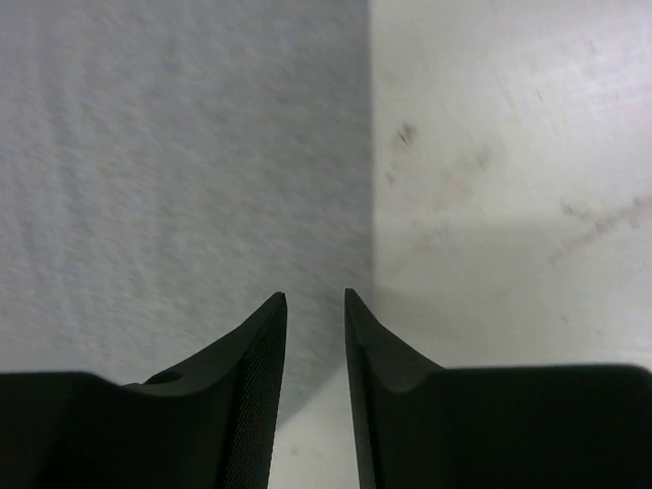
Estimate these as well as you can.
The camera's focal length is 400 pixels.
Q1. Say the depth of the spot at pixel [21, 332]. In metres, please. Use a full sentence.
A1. The distance between the lens and the spot at pixel [21, 332] is 0.323 metres.

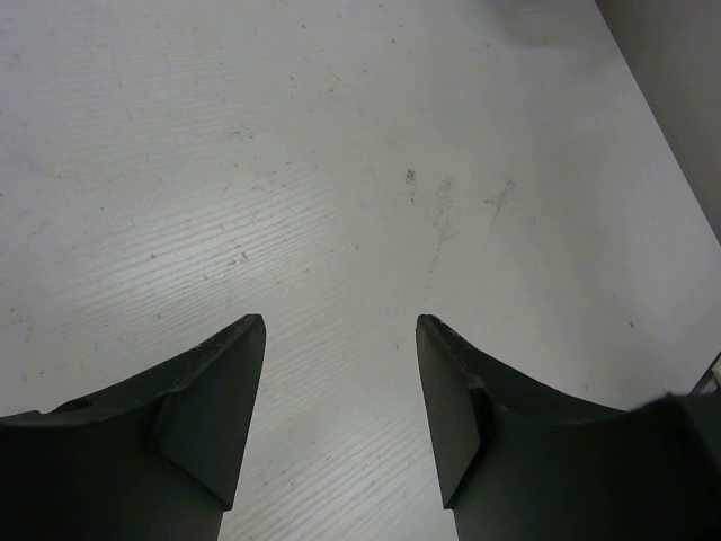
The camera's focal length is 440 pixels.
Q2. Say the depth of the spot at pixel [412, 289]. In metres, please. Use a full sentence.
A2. The distance between the lens and the spot at pixel [412, 289] is 0.275 metres.

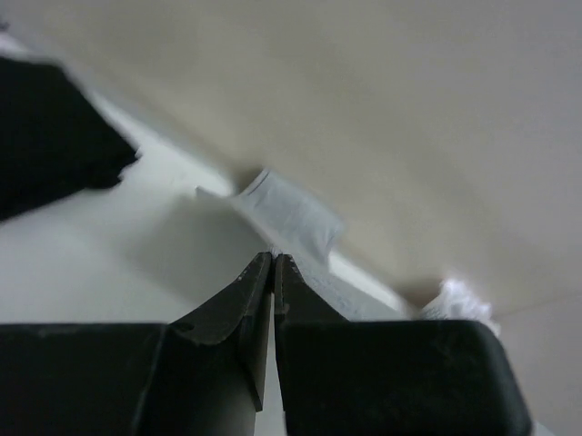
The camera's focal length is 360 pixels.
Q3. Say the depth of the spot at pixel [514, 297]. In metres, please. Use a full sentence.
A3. The distance between the lens and the spot at pixel [514, 297] is 0.850 metres.

